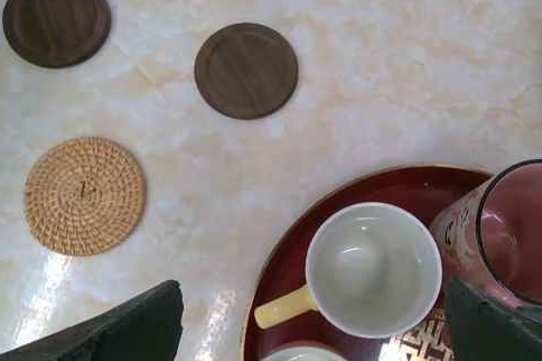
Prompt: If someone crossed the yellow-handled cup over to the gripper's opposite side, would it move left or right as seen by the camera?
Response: Left.

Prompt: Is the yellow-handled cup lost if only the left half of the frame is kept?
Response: Yes.

